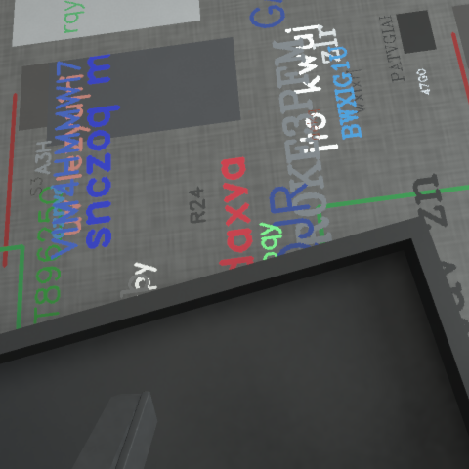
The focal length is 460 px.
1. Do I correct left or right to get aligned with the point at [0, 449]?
left
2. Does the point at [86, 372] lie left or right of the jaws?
left
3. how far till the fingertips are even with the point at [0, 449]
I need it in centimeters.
1.8 cm
